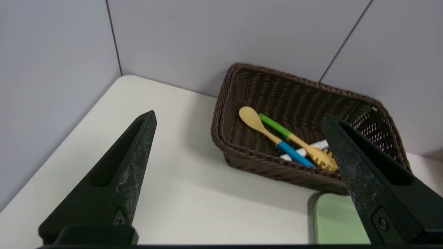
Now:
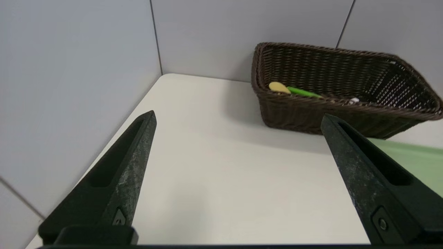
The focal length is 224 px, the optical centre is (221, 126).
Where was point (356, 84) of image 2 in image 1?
hidden
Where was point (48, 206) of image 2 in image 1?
out of view
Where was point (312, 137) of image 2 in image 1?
[275, 184]
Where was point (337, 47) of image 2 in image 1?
[321, 81]
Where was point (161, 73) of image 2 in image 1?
[120, 73]
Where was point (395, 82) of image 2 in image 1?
[372, 132]
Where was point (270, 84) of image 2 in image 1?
[241, 110]
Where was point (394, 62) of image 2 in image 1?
[375, 109]
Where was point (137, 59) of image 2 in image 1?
[83, 66]
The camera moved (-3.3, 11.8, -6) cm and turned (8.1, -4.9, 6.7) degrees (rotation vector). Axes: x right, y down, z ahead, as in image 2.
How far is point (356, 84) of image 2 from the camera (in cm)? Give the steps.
Same point in image 1: hidden, so can't triangulate
Estimated depth ≈ 49.0 cm
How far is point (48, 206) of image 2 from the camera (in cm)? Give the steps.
Same point in image 1: out of view, so can't triangulate
Estimated depth ≈ 29.0 cm
